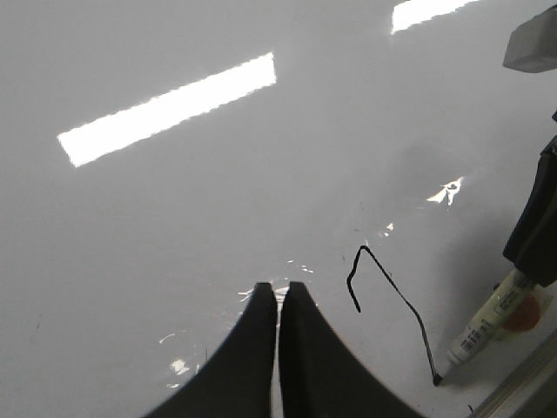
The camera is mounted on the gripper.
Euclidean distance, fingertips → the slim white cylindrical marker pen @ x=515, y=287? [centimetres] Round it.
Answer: It's 21 centimetres.
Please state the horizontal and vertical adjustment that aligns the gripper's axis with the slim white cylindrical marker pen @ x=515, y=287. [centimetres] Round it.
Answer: It's 15 centimetres right and 8 centimetres down in the gripper's frame.
